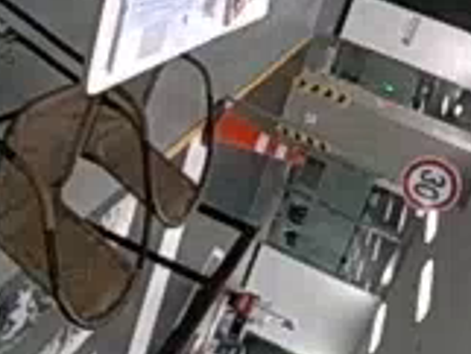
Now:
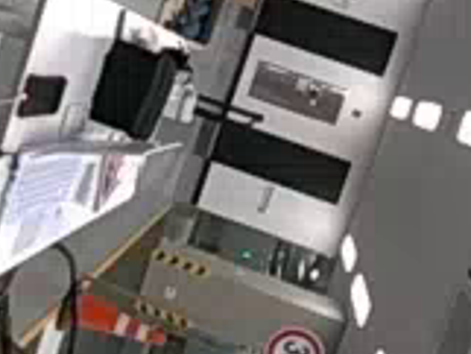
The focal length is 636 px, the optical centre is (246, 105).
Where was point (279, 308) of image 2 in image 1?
[419, 140]
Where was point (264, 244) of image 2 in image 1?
[408, 78]
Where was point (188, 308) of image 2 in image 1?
[329, 134]
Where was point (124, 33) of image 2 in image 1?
out of view
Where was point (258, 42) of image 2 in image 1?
out of view
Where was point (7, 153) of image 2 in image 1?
out of view
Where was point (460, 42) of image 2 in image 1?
out of view
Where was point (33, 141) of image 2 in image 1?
out of view
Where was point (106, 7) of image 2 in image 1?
out of view
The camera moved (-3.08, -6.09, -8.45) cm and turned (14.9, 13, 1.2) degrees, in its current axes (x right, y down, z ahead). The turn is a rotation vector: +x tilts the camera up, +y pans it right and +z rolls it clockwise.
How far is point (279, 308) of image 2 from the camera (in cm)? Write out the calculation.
Same point in image 1: (419, 140)
Lens distortion: small
Corrected for the turn = (419, 140) rotated by (-14.9, -13, -1.2) degrees = (277, 306)
Parallax in x = 277 - 279 = -2 px, too small to triangulate
Depth ≈ 775.6 cm
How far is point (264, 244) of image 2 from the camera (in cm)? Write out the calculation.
Same point in image 1: (408, 78)
Lens distortion: small
Corrected for the turn = (408, 78) rotated by (-14.9, -13, -1.2) degrees = (263, 243)
Parallax in x = 263 - 264 = -1 px, too small to triangulate
Depth ≈ 935.5 cm
